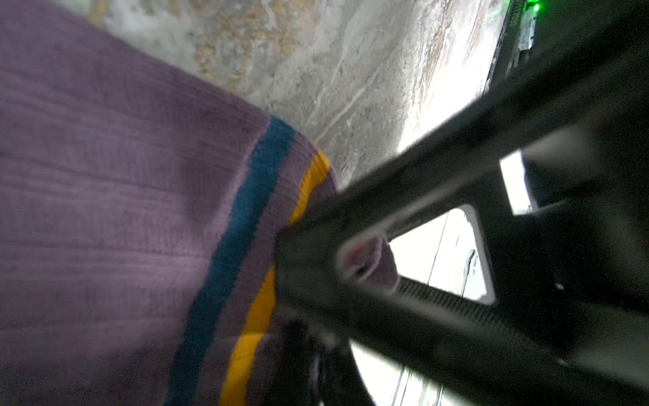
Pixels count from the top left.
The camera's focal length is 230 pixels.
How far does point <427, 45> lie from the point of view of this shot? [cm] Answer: Around 13.5 cm
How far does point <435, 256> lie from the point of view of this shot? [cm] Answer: Around 19.9 cm
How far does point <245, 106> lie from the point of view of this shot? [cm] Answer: Around 6.9 cm
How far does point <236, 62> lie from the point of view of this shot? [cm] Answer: Around 6.6 cm
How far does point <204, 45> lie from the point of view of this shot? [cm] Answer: Around 6.0 cm
